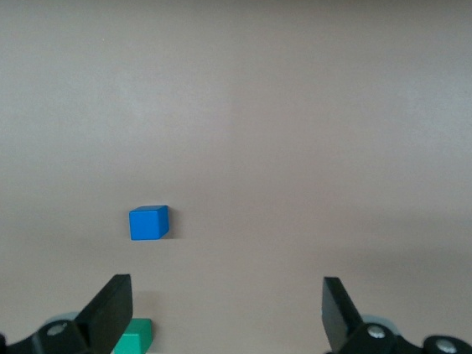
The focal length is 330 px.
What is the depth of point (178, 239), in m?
0.580
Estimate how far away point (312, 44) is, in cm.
54.0
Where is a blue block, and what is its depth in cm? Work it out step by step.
Pixel: (147, 220)
Edges: (129, 223), (168, 222)
Span in pixels = sqrt((168 - 129)^2 + (223 - 222)^2) = 39 px
Actual span: about 6.3 cm
Depth = focal length * actual span / span in pixels = 330 * 6.3 / 39 = 53.3 cm
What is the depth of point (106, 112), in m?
0.574
